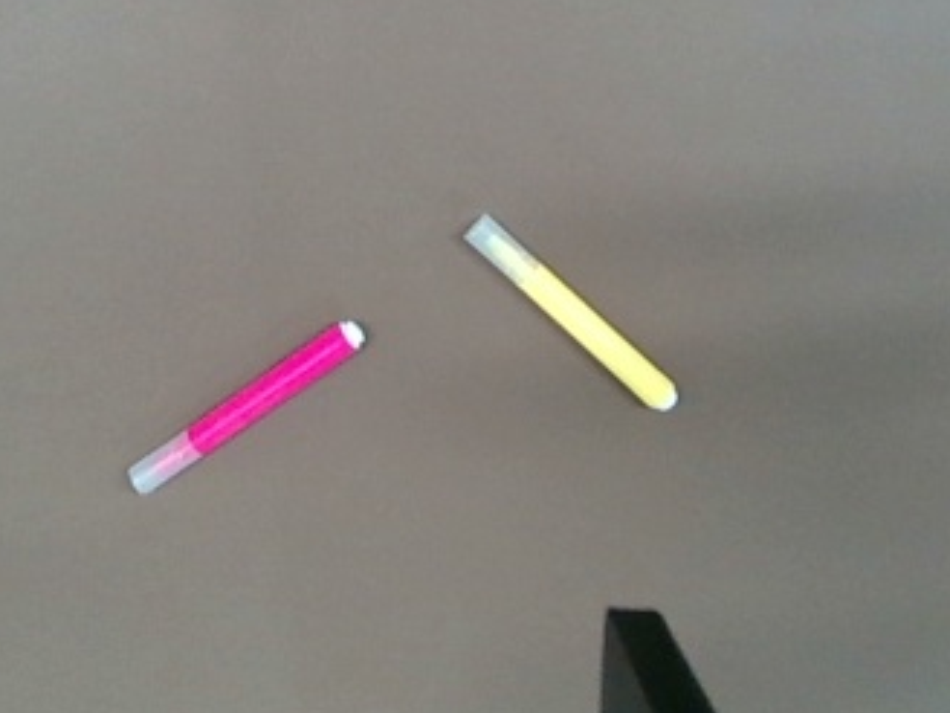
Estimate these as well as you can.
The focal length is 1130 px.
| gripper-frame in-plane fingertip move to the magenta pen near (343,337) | Right 0.2 inches, down 1.4 inches. |
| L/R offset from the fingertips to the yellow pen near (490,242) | Right 3.0 inches. |
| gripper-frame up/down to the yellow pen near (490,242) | Up 0.4 inches. |
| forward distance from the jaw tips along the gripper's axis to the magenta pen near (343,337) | 14.5 inches. |
